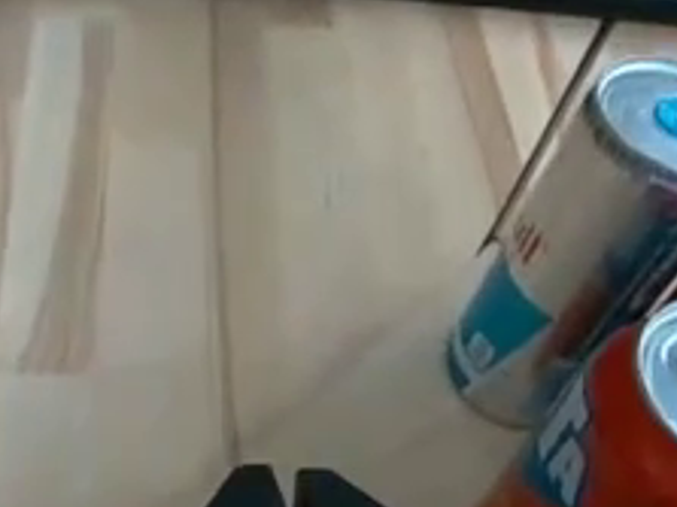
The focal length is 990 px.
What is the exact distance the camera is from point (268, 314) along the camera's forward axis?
447mm

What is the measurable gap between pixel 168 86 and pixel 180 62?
21mm

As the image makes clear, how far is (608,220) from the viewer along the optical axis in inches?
11.92

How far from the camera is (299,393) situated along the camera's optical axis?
1.385 ft

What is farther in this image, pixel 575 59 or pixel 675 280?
pixel 575 59

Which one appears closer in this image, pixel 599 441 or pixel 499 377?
pixel 599 441

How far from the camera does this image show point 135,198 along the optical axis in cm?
47.3

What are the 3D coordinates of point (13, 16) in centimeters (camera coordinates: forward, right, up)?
(54.1, -18.0, 13.1)

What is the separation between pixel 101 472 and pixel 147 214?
14.0 centimetres

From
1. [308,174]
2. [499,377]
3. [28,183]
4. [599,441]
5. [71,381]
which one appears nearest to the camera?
[599,441]

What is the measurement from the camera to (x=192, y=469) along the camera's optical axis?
38.7cm

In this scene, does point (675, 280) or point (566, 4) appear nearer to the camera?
point (675, 280)

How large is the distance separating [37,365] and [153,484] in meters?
0.073

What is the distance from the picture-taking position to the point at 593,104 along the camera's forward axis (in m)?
0.299

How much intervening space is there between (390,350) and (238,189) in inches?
5.56

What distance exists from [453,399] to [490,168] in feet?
0.629

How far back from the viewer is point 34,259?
1.429ft

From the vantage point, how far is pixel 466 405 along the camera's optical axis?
1.255 ft

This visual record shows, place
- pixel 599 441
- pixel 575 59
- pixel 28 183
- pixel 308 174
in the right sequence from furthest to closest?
pixel 575 59 > pixel 308 174 > pixel 28 183 > pixel 599 441

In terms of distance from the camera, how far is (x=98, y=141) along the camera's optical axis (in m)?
0.493

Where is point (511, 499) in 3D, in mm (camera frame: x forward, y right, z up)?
(302, 51, -75)

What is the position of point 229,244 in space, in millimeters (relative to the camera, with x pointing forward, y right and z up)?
(469, -53, 4)

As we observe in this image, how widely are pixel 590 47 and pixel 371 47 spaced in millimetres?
134
